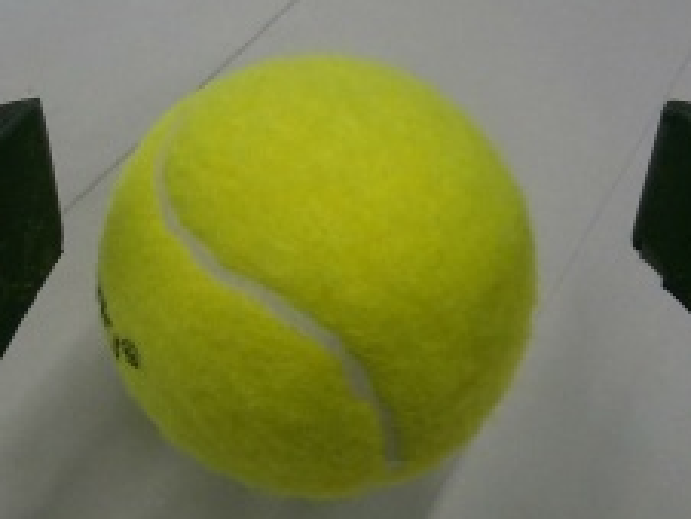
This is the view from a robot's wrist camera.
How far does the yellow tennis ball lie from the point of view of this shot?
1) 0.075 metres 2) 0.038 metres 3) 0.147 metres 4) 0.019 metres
1)
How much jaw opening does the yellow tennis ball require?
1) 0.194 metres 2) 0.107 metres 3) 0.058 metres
3)
